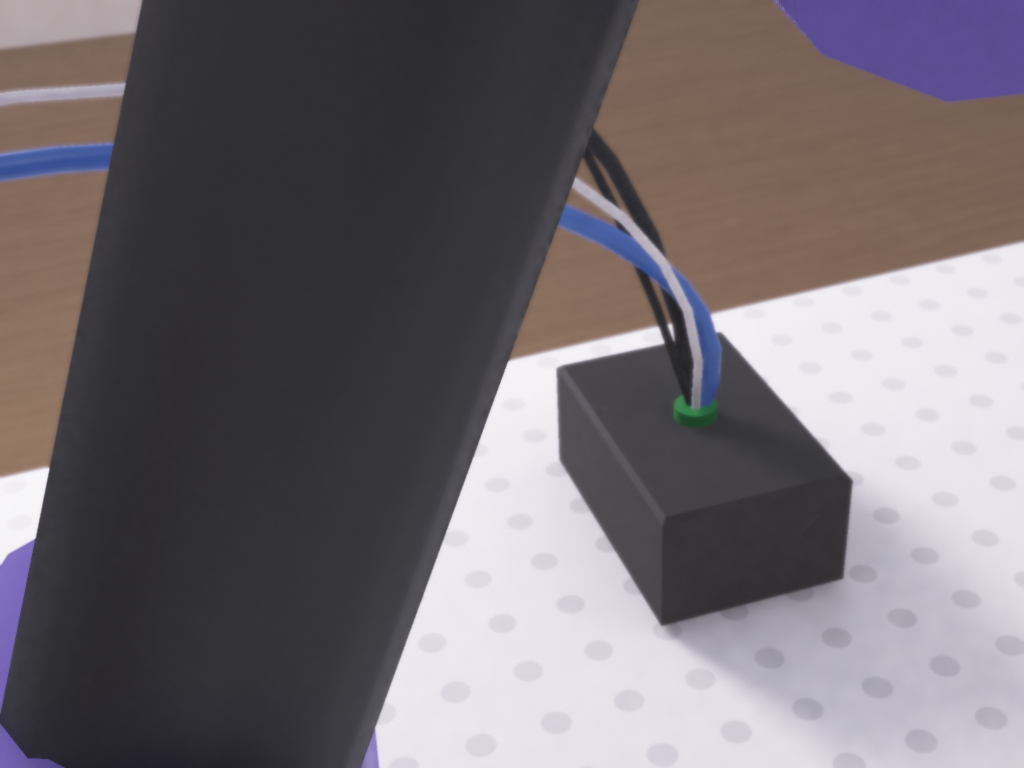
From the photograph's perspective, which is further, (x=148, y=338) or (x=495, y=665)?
(x=495, y=665)

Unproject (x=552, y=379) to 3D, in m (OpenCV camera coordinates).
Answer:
(0.018, -0.002, 0.665)

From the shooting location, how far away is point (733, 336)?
2.258 feet

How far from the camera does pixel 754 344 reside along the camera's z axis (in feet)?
2.24

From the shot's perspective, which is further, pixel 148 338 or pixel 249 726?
pixel 249 726

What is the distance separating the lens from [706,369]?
0.54 m

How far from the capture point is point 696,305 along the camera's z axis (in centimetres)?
53.1

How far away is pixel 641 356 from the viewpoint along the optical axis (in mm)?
587

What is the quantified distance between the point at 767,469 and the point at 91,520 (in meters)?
0.33

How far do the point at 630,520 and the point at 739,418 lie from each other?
5.6 centimetres

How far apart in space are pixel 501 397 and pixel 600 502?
0.341ft

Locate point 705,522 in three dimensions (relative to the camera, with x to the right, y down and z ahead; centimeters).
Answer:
(6.5, 4.6, 50.6)

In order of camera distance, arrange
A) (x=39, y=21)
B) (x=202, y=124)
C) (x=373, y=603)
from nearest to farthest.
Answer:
1. (x=202, y=124)
2. (x=373, y=603)
3. (x=39, y=21)

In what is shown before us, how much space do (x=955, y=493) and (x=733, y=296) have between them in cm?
142.0

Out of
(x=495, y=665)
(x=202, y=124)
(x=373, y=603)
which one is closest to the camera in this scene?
(x=202, y=124)

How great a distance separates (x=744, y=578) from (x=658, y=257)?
0.405 ft

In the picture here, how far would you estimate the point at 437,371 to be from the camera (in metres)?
0.21

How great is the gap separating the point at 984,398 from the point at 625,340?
0.521 feet

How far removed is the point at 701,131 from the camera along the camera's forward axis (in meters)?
2.44

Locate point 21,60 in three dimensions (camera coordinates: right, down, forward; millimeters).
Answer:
(-929, -612, 2859)

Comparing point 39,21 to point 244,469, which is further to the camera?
point 39,21

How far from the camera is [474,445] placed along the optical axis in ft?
0.80

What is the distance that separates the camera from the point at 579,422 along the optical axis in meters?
0.57
